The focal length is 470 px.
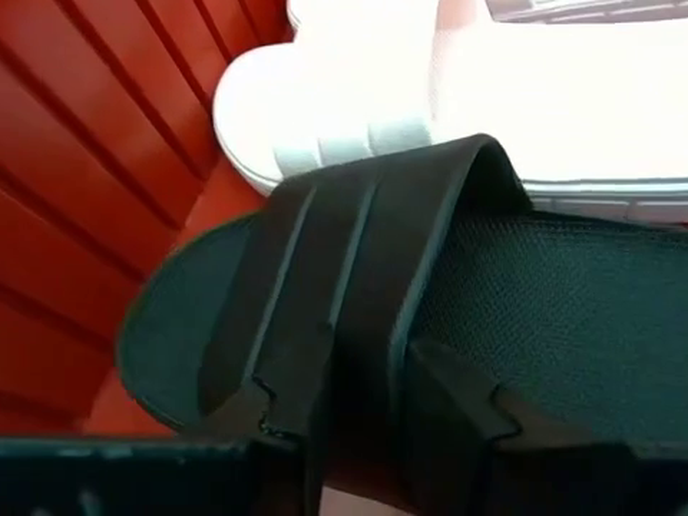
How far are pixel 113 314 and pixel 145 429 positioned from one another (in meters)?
0.049

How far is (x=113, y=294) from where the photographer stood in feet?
0.620

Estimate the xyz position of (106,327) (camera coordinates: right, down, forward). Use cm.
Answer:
(-9.9, 2.9, 18.7)

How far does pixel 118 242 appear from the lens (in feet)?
0.615

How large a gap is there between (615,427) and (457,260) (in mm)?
58

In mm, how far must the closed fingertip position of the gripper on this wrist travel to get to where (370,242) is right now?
24

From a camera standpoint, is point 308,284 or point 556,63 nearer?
point 308,284

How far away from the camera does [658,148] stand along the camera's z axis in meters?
0.154

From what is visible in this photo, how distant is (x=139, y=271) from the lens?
20.0cm

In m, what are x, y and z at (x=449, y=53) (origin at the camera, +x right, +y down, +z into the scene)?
(0.041, -0.080, 0.184)

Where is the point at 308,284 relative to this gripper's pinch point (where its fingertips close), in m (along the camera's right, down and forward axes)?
(-0.014, -0.013, 0.010)

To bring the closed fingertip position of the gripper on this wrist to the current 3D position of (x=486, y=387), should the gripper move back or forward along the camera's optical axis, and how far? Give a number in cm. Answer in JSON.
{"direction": "back", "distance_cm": 3.7}

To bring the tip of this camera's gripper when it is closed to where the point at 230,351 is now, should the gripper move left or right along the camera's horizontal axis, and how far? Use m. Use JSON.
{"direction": "left", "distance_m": 0.038}

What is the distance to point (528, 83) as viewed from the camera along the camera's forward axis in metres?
0.182

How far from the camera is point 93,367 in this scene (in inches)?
7.22

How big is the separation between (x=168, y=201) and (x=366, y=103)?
0.346 feet

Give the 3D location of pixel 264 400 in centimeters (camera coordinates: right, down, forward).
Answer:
(-1.1, 2.0, 6.6)

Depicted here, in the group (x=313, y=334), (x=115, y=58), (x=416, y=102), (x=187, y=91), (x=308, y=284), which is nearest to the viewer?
(x=313, y=334)

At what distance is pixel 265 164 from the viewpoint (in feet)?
0.644

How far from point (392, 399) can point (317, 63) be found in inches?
5.76

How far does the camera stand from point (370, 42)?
175mm

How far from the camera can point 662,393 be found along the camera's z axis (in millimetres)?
123

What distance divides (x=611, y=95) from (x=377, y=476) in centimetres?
15.5

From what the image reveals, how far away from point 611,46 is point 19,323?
0.787ft

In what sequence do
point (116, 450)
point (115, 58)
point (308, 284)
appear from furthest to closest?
point (115, 58), point (308, 284), point (116, 450)

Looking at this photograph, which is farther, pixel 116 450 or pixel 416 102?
pixel 416 102

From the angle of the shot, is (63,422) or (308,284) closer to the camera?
(308,284)
